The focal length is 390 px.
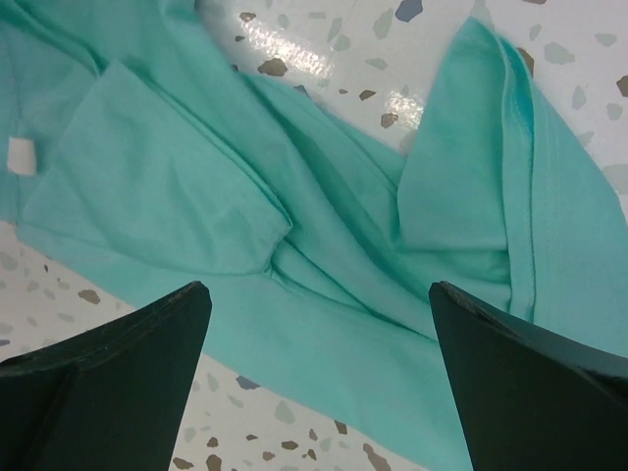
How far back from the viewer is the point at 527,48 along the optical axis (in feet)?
0.705

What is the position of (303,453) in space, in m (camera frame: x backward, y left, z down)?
(-0.304, 0.014, 0.168)

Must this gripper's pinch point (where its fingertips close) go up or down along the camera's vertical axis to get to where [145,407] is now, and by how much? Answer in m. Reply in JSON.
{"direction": "down", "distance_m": 0.024}

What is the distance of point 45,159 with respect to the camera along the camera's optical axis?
296 mm

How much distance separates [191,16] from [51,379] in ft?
0.837

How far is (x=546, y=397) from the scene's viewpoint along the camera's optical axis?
7.3 centimetres

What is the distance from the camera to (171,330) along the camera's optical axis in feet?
0.364

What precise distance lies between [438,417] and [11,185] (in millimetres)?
377

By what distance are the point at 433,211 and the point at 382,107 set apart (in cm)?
7.2

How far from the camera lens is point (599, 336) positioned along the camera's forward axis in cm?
23.9

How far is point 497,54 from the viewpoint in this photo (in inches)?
8.39

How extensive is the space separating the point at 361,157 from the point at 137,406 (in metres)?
0.191

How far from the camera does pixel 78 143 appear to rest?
28.6cm

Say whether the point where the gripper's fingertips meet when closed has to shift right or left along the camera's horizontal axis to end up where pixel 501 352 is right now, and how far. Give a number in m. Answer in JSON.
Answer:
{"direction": "right", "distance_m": 0.044}

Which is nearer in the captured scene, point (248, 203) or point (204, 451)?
point (248, 203)

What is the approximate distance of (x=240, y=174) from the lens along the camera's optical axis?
10.37 inches

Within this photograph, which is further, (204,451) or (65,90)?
(204,451)

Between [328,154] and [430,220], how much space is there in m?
0.077

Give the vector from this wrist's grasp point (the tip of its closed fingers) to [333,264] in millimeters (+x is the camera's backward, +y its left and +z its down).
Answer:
(-115, -9, -2)

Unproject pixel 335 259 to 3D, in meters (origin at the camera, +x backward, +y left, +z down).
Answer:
(-0.263, -0.009, 0.012)

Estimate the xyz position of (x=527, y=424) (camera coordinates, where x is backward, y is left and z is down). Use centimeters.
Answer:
(-8.0, -4.3, 3.8)

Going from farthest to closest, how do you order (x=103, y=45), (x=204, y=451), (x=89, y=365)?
1. (x=204, y=451)
2. (x=103, y=45)
3. (x=89, y=365)

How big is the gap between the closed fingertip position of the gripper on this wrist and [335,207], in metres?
0.113

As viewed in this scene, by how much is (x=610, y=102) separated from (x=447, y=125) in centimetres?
8.7

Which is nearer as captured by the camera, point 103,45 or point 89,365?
point 89,365

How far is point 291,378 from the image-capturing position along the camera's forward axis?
0.292 m

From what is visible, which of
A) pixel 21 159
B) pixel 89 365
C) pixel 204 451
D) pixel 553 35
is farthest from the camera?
pixel 204 451
